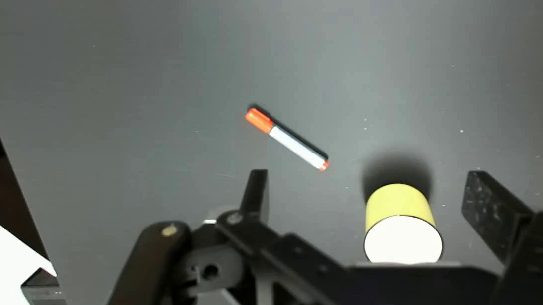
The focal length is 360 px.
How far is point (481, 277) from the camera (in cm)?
9.2
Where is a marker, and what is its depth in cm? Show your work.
Pixel: (257, 118)
Edges: (247, 111), (326, 167)
Apparent span = √((326 - 247)² + (167 - 111)²) = 97 px
True span ≈ 13.3 cm
Distance = focal length × true span / apparent span = 360 × 13.3 / 97 = 49.4 cm
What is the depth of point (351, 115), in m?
0.484
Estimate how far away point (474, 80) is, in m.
0.442
